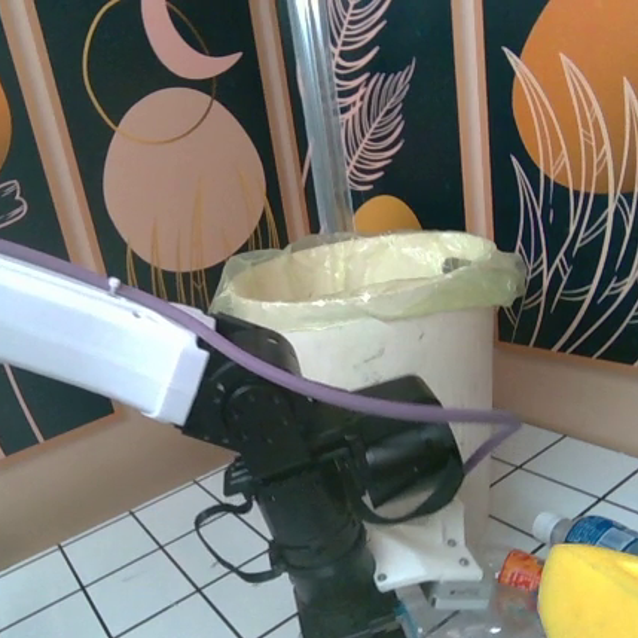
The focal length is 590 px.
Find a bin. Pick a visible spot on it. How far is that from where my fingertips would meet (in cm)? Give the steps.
Where the fingertips would meet: pixel (252, 580), depth ≈ 9.3 cm
Bin: pixel (379, 308), depth ≈ 46.3 cm
Ahead = object depth - fingertip depth = 46.3 - 9.3 = 37.0 cm
Right of the fingertips ≈ 10.9 cm
Down from the fingertips ≈ -7.8 cm
Total distance = sqrt(ahead^2 + right^2 + down^2) = sqrt(37.0^2 + 10.9^2 + (-7.8)^2) = 39.4 cm
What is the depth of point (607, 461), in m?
0.69
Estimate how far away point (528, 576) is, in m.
0.48
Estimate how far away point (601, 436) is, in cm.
72.3
